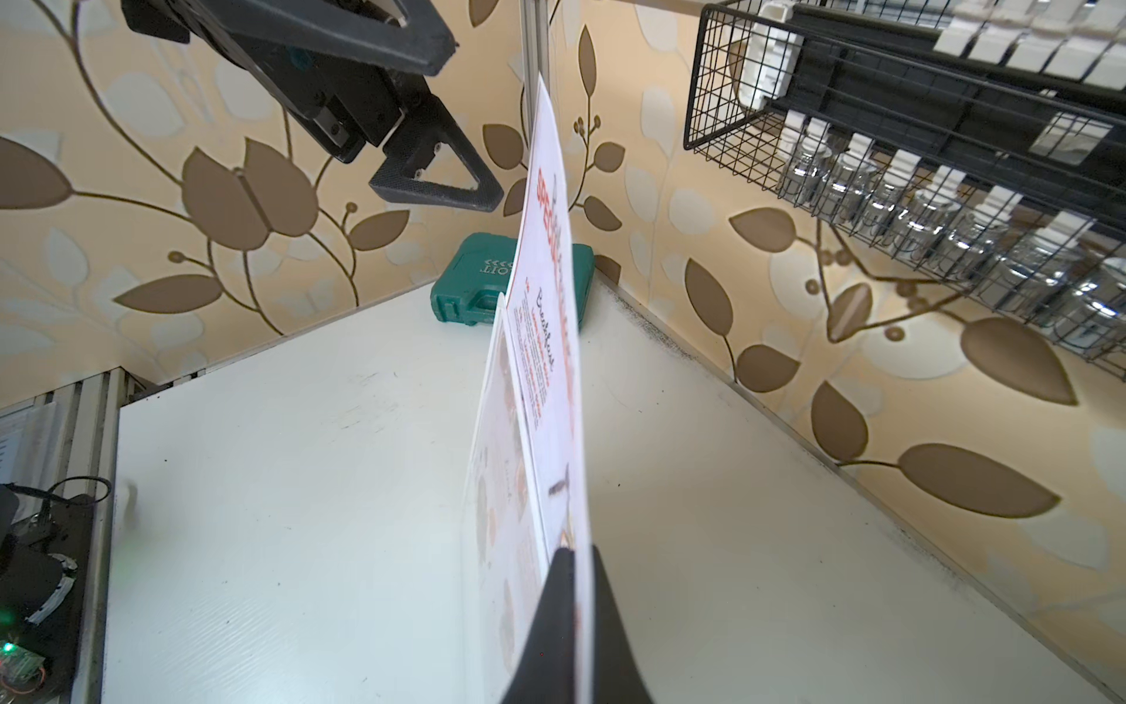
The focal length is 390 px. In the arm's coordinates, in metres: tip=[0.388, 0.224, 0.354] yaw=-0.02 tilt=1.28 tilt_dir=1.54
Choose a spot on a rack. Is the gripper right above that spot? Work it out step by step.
Rack: pixel (1030, 130)
Where the gripper would land: (574, 569)
Gap right in the image ~ 0.199 m
Gap up in the image ~ 0.151 m
Image right, in the arm's axes = (cos(yaw), sin(yaw)) = (cos(-0.02), sin(-0.02)) = (1.000, -0.020)
Image up, in the arm's axes = (-sin(yaw), cos(yaw)) = (0.020, 1.000)
Move = gap right * image right + gap up * image up = 0.199 * (1.000, -0.020) + 0.151 * (0.020, 1.000) = (0.202, 0.147) m
Target = tip + move = (0.388, 0.224) + (0.202, 0.147) = (0.590, 0.371) m
Distance to move = sqrt(0.202**2 + 0.147**2) = 0.250 m
Lined up (within 0.02 m)? 0.250 >= 0.02, so no
